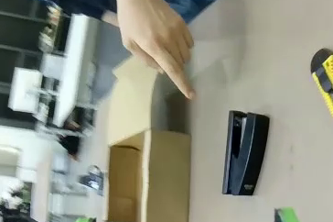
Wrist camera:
The real width of the stapler at pixel (245, 152) is roughly 5.2cm.
The object referred to as the stapler at pixel (245, 152) is roughly 10.9cm long.
